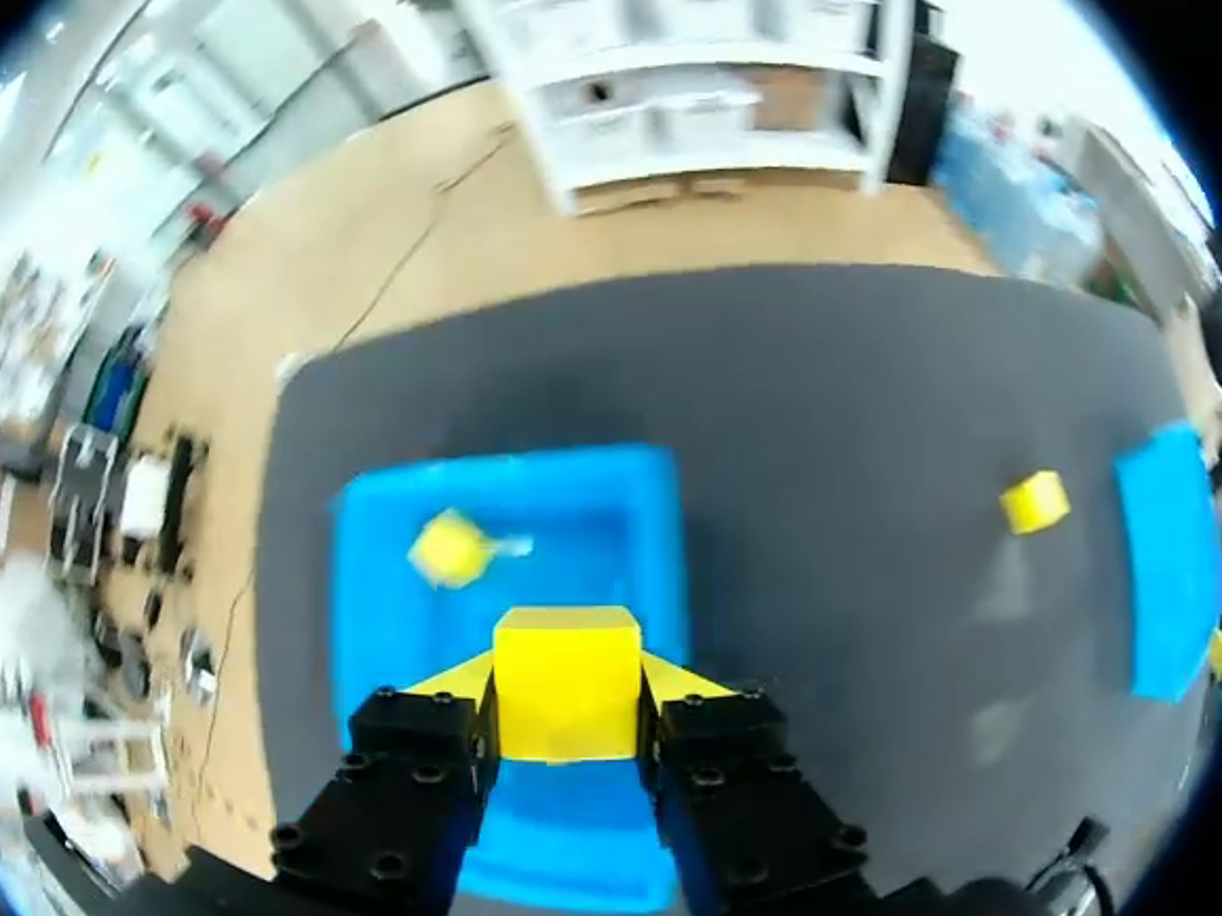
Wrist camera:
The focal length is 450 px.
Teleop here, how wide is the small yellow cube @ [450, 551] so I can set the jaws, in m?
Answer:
0.044m
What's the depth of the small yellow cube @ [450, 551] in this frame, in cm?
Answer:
25.6cm
